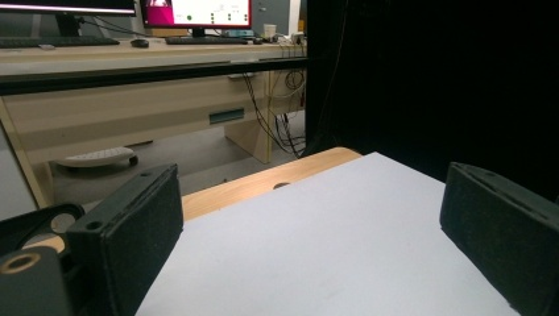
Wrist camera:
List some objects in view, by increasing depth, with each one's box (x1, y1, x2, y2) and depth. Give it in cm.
- white office desk: [137, 154, 518, 316], 41.4 cm
- white office desk: [0, 38, 305, 208], 112.3 cm
- black keyboard: [0, 37, 120, 49], 124.9 cm
- black computer mouse: [131, 38, 149, 49], 129.1 cm
- black curtain: [307, 0, 559, 200], 129.4 cm
- black keyboard: [165, 37, 248, 45], 146.7 cm
- white cup: [264, 24, 277, 42], 188.4 cm

